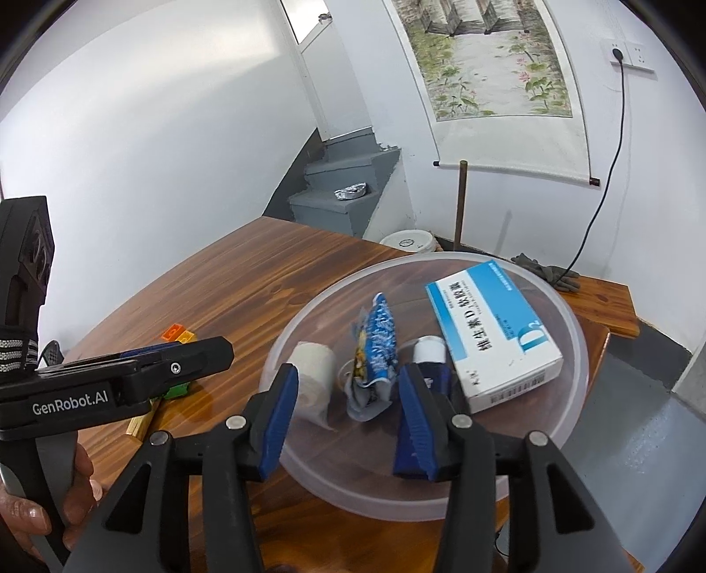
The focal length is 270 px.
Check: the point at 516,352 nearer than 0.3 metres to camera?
Yes
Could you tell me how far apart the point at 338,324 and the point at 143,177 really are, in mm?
That's roughly 2027 millimetres.
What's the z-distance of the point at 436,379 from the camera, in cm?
It's 14.5 centimetres away.
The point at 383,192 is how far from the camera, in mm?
Roughly 1401 millimetres.
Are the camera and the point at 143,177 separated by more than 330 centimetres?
No
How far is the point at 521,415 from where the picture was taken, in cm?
About 13.1 centimetres from the camera.
